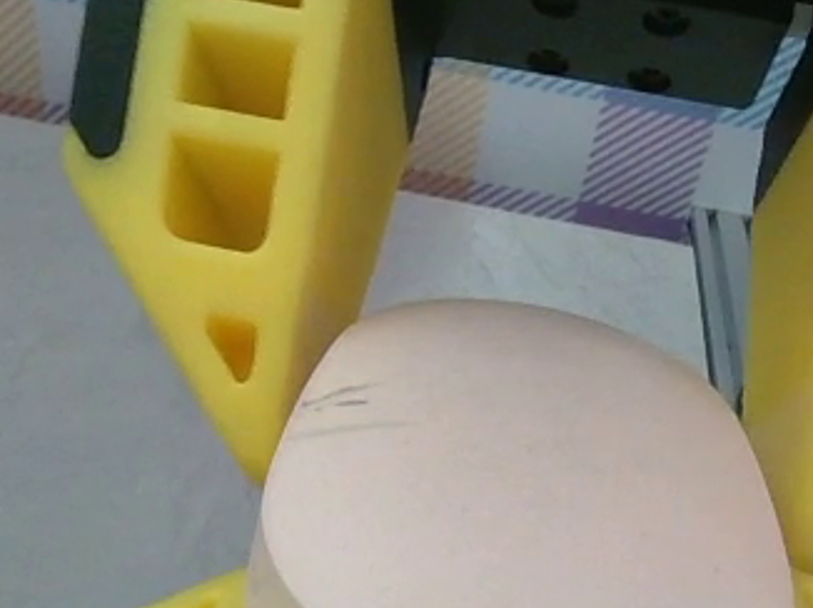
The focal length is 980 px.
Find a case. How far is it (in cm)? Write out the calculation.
Pixel: (514, 581)
Edges: (250, 578), (789, 578)
Span in the image = 789 - 250 = 539 px
True span ~ 3.7 cm
Depth = focal length * true span / span in the image = 980 * 3.7 / 539 = 6.7 cm
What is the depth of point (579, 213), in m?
0.800
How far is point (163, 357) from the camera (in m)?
0.550
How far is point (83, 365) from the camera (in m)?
0.534
